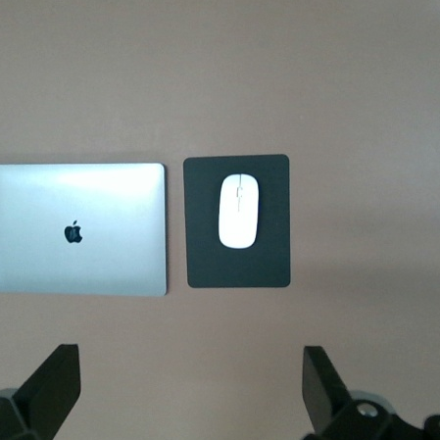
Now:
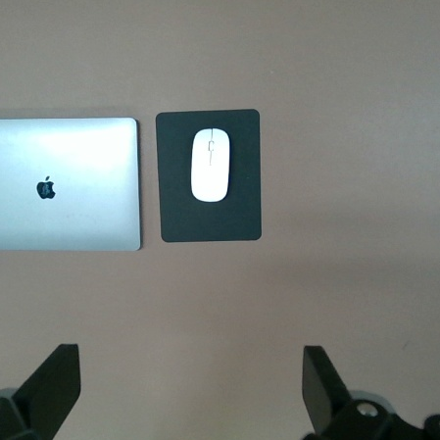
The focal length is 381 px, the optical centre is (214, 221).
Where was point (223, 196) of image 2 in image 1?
[252, 242]
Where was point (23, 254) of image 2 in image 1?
[49, 297]
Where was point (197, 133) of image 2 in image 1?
[225, 179]
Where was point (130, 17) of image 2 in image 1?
[160, 64]
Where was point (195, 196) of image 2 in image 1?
[223, 242]
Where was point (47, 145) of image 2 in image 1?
[75, 190]
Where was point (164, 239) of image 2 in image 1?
[190, 285]
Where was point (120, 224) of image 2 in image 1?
[146, 269]
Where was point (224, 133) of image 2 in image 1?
[253, 179]
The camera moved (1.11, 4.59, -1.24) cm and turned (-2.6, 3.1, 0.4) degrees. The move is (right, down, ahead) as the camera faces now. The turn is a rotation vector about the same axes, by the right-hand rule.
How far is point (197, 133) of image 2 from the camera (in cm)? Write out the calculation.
In image 1: (225, 179)
Lens distortion: small
With the camera's turn undone = (225, 179) rotated by (2.6, -3.1, -0.4) degrees = (204, 161)
Shift in y = 161 - 133 = 28 px
Pixels from centre = 161 - 221 = -60 px
Depth = (focal length * move down - pixels from centre * move ahead) / shift = (381 * 4.59 - (-60) * (-1.24)) / 28 = (1748.79 - 74.4) / 28 = 1674.39 / 28 = 59.8 cm
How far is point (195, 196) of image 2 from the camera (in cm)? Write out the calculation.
In image 1: (223, 242)
Lens distortion: small
With the camera's turn undone = (223, 242) rotated by (2.6, -3.1, -0.4) degrees = (202, 225)
Shift in y = 225 - 196 = 29 px
Pixels from centre = 225 - 221 = 4 px
Depth = (focal length * move down - pixels from centre * move ahead) / shift = (381 * 4.59 - 4 * (-1.24)) / 29 = (1748.79 - (-4.96)) / 29 = 1753.75 / 29 = 60.5 cm
